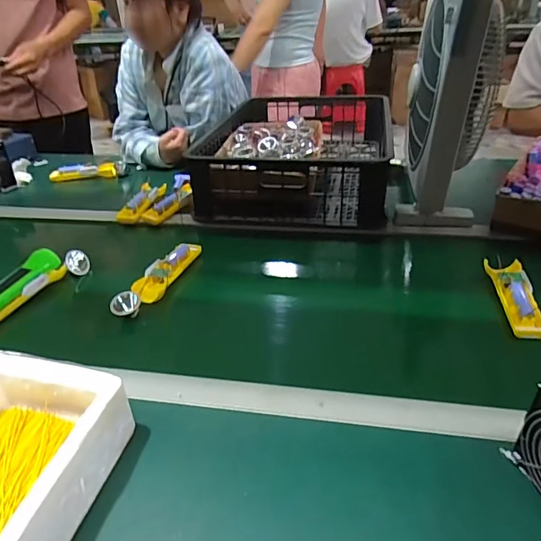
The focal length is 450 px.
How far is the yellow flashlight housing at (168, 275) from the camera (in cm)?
77.1
